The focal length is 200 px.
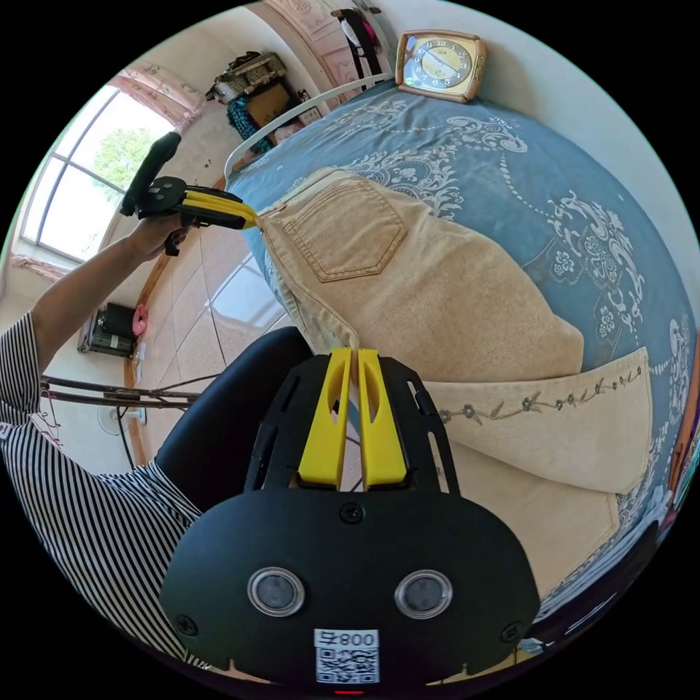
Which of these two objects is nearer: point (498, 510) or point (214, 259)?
point (498, 510)

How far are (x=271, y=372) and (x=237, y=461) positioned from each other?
0.148 meters

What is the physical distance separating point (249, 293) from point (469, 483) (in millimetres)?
1459

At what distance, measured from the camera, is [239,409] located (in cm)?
27.0

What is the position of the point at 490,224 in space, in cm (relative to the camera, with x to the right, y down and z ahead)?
(22.6, -21.7, 24.8)

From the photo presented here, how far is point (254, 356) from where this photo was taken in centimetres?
30.6

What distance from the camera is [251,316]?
1.194m

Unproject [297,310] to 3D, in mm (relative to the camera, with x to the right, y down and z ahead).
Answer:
(-83, -68, 295)

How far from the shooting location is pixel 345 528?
0.041m

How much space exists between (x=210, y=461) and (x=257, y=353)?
18.6 cm

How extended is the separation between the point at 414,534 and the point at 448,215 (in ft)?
1.298

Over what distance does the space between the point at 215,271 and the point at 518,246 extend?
199.9 cm

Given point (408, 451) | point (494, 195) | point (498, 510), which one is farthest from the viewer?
point (494, 195)

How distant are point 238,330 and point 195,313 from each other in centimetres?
71.3

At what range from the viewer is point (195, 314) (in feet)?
4.803

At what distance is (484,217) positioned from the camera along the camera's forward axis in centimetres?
25.2

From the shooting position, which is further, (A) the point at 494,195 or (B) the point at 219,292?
(B) the point at 219,292

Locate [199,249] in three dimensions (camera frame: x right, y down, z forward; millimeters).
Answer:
(-1718, -1207, 1729)

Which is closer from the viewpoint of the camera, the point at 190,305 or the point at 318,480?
the point at 318,480

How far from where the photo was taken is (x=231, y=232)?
1.509 m

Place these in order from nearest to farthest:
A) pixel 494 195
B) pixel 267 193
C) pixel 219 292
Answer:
1. pixel 494 195
2. pixel 267 193
3. pixel 219 292

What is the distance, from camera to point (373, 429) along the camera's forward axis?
7.4 centimetres

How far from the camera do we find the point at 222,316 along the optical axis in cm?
130.5
